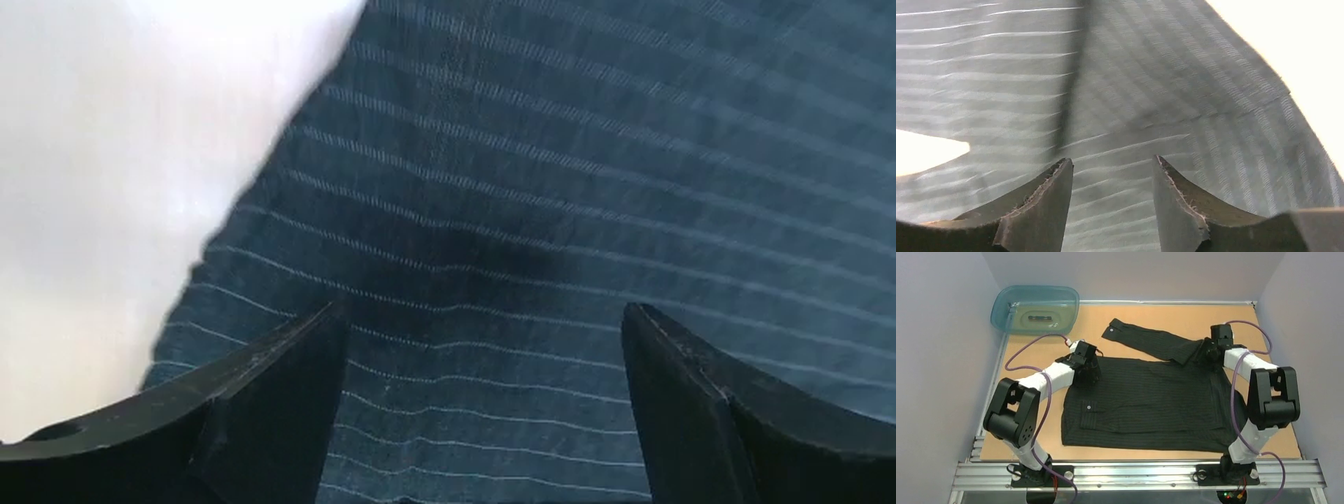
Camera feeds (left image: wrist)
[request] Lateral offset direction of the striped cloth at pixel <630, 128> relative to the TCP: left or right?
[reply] Right.
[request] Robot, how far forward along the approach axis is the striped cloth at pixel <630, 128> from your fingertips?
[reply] Roughly 4.8 centimeters ahead of the tips.
